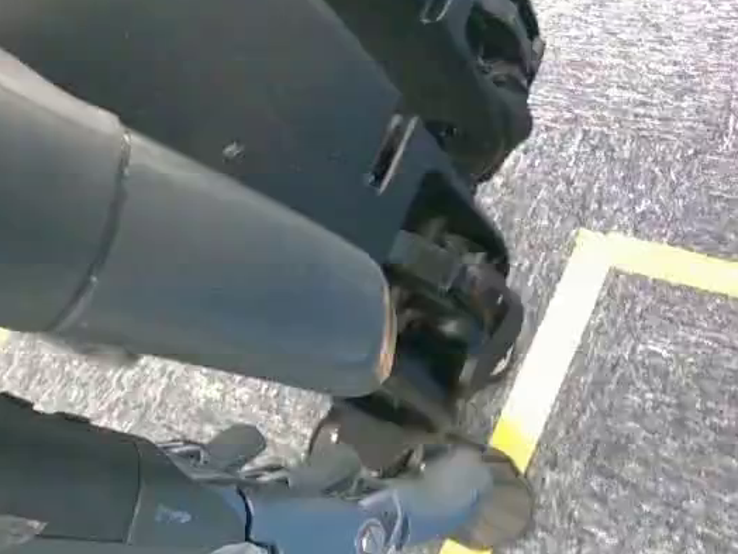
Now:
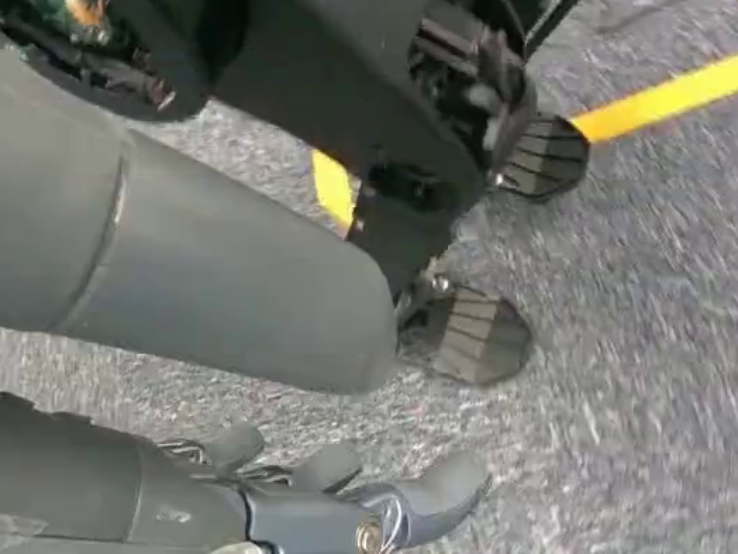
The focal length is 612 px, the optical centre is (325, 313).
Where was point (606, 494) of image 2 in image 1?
out of view
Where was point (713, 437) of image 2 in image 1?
out of view
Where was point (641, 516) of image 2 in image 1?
out of view
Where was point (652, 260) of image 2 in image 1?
[631, 447]
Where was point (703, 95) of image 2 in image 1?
[686, 281]
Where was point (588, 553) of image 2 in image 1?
out of view
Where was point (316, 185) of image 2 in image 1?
hidden
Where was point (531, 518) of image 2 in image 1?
out of view
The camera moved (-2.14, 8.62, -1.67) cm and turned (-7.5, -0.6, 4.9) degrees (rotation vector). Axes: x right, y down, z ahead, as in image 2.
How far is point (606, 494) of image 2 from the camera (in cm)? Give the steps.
Match in image 1: out of view, so can't triangulate
Estimated depth ≈ 62.3 cm
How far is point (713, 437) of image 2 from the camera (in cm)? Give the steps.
Match in image 1: out of view, so can't triangulate
Estimated depth ≈ 60.8 cm
